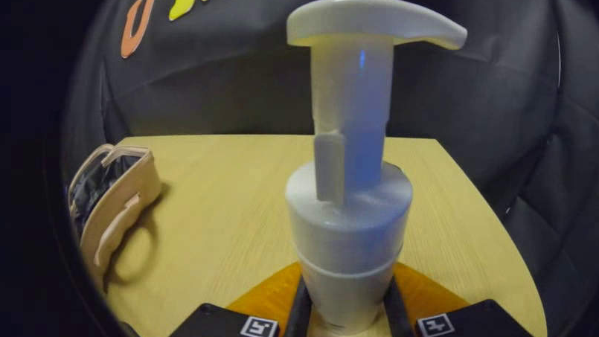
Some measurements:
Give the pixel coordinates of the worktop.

(225, 204)

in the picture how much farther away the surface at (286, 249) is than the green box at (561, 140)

no green box in view

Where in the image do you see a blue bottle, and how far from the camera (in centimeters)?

no blue bottle in this image

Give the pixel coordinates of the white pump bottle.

(348, 181)

